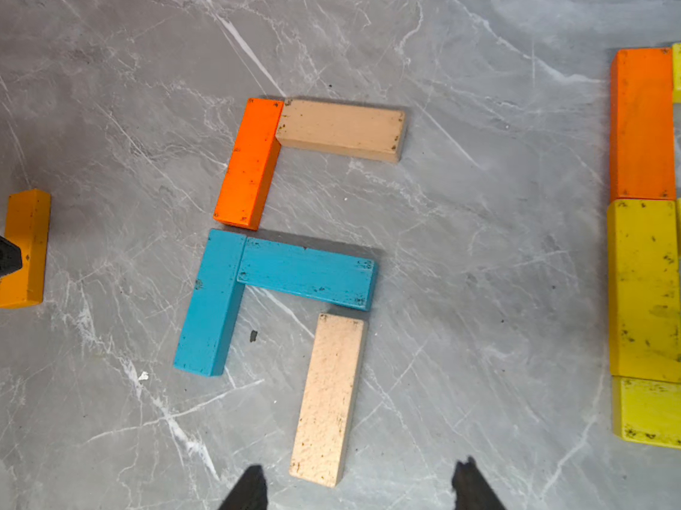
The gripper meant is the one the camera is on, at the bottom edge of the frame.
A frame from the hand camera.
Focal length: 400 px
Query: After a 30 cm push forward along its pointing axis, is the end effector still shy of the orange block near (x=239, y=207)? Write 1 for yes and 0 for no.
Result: 0
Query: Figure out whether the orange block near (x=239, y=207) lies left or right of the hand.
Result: Left
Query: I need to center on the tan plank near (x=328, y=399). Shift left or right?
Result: Left
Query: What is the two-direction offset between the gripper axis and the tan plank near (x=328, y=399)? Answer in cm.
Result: Left 2.1 cm / down 8.8 cm
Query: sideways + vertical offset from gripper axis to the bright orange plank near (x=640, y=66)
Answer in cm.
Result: Right 16.3 cm / up 7.5 cm
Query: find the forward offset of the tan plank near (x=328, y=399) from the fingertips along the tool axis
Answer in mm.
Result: 116 mm
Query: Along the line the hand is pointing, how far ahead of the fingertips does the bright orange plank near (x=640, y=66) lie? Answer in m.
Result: 0.201 m
